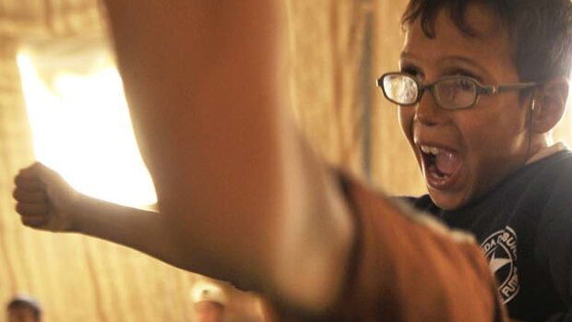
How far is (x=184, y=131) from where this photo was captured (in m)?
0.32

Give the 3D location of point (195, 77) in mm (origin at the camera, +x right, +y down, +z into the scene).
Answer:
(-27, -25, 321)

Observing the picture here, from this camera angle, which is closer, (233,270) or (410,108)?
(233,270)

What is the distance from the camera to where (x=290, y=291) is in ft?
1.22

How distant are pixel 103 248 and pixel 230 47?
618 centimetres

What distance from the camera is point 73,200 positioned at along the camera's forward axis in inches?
33.4

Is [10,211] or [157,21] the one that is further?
[10,211]

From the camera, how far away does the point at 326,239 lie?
1.23 ft

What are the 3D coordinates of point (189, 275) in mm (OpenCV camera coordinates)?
(-564, 675, 6203)

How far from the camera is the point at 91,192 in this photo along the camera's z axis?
6.11 metres

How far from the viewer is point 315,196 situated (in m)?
0.37

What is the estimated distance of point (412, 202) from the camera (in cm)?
107

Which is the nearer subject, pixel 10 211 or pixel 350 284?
pixel 350 284

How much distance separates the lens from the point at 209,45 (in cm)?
32

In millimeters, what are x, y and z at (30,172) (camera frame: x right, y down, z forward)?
(-206, 10, 868)

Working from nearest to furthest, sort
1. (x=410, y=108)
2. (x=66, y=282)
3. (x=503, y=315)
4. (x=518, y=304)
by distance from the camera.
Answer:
1. (x=503, y=315)
2. (x=518, y=304)
3. (x=410, y=108)
4. (x=66, y=282)

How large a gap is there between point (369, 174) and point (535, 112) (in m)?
4.67

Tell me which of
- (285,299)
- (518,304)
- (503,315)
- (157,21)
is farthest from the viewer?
(518,304)

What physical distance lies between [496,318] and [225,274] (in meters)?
0.15

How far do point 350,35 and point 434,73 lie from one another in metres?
4.77

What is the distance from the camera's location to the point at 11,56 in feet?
21.7

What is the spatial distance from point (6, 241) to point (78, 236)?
0.71 meters

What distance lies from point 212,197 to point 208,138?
0.02 metres
